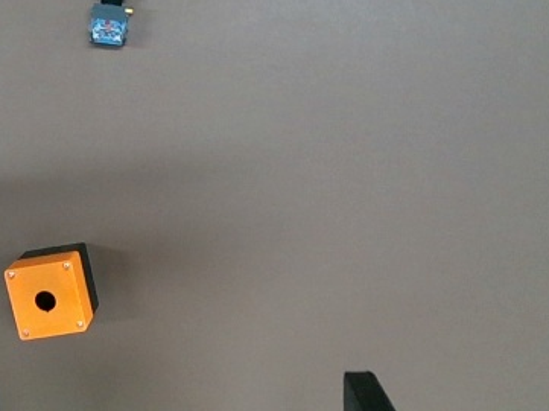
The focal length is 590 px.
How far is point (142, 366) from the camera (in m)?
0.682
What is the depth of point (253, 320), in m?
0.668
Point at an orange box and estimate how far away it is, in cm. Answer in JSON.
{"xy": [49, 282], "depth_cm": 59.9}
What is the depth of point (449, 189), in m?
0.634
